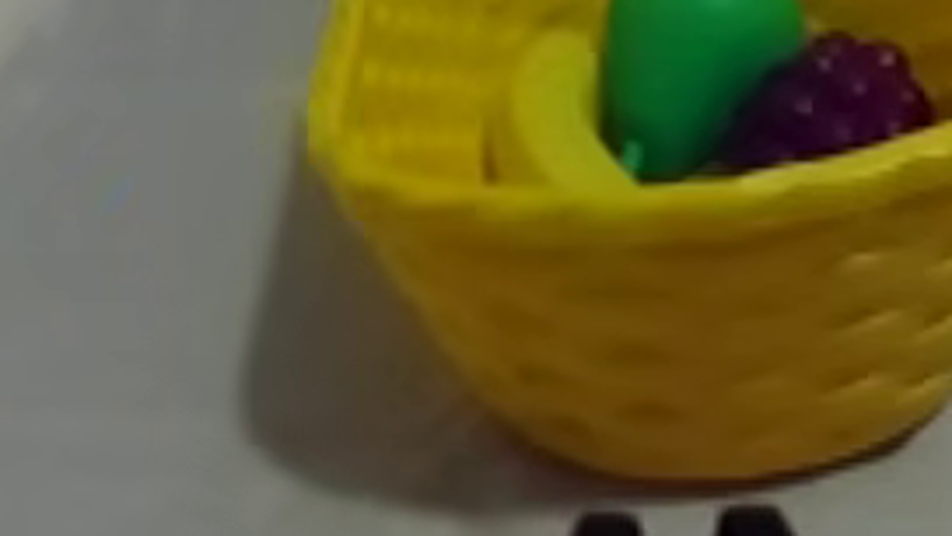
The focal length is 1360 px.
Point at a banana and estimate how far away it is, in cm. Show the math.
Pixel: (547, 120)
Opposite edges: (486, 140), (597, 107)
Size in the image = sqrt((597 - 486)^2 + (140 - 107)^2) = 116 px
Real size ≈ 3.5 cm
Distance = focal length * real size / size in the image = 1360 * 3.5 / 116 = 41.0 cm
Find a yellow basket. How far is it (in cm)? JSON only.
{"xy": [694, 303], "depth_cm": 27.5}
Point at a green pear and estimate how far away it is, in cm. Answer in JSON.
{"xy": [694, 40], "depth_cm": 40.5}
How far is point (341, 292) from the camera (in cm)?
41.5
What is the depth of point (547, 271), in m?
0.273
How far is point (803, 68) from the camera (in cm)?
37.9
